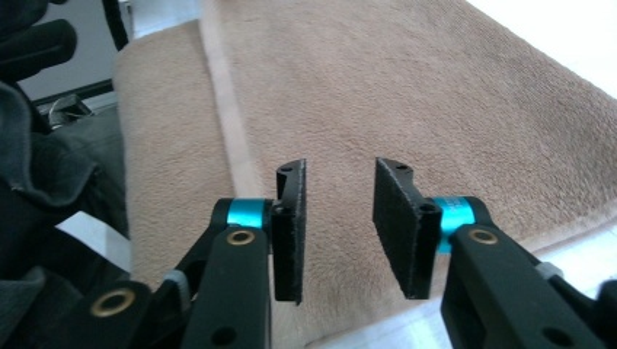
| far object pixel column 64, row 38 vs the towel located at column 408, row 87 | Pixel column 64, row 38 |
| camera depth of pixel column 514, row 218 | 6.9 inches |
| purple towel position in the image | Purple towel not visible |
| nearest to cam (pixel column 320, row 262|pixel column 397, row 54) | Pixel column 320, row 262 |
